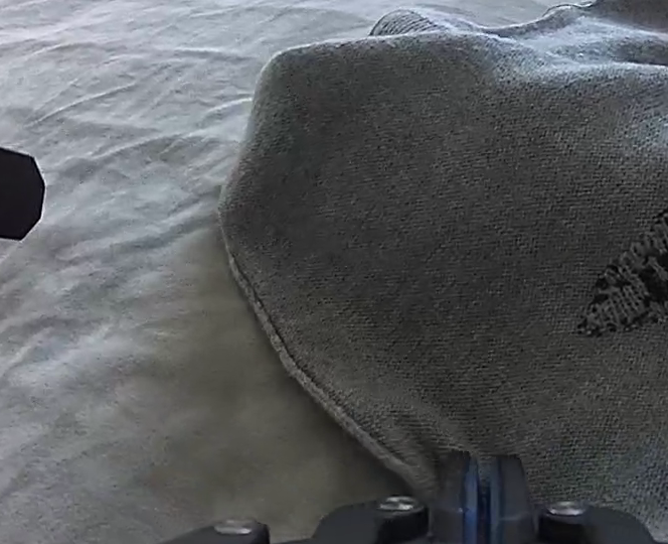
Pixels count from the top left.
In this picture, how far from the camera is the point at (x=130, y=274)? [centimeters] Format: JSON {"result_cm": 23.9}
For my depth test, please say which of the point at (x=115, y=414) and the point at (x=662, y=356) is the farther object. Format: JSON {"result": "point at (x=115, y=414)"}
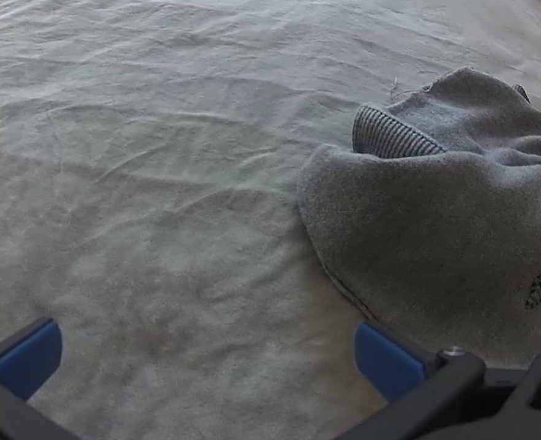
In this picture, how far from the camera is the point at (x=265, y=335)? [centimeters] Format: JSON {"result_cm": 21.2}
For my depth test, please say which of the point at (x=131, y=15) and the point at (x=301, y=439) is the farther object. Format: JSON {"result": "point at (x=131, y=15)"}
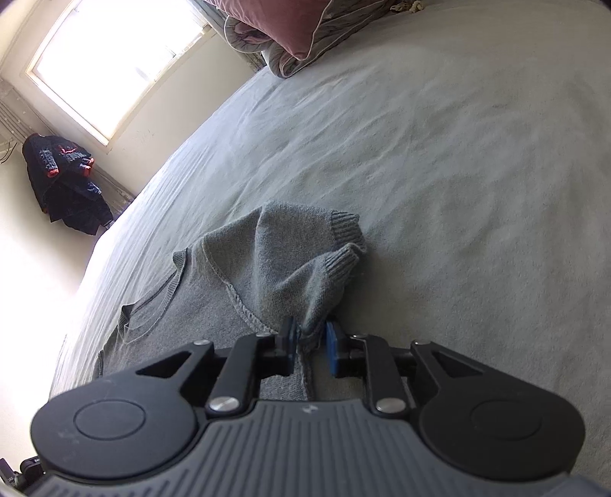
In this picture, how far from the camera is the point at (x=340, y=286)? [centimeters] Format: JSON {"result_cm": 15.5}
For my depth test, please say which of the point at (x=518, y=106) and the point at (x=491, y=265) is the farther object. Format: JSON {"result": "point at (x=518, y=106)"}
